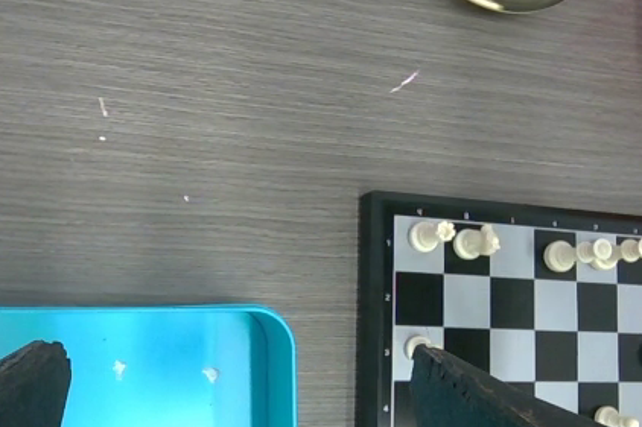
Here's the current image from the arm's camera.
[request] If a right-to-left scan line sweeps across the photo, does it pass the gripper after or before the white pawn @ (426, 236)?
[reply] after
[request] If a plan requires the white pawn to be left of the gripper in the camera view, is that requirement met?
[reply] no
